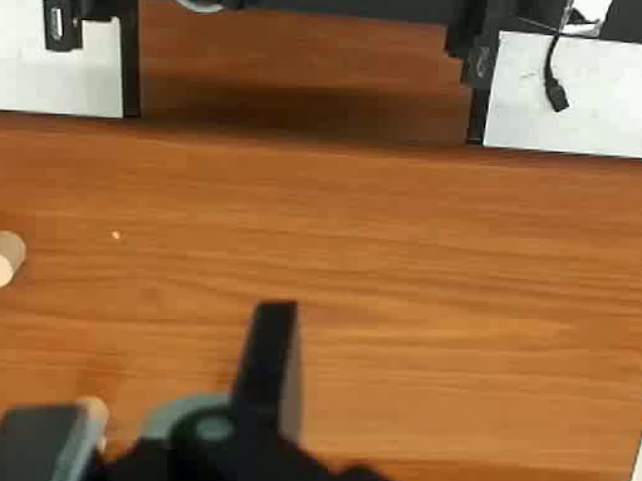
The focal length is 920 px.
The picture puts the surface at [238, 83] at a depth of 1257 mm.
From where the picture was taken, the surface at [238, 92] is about 1264 mm away.
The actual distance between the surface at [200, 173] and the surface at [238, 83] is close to 659 mm.
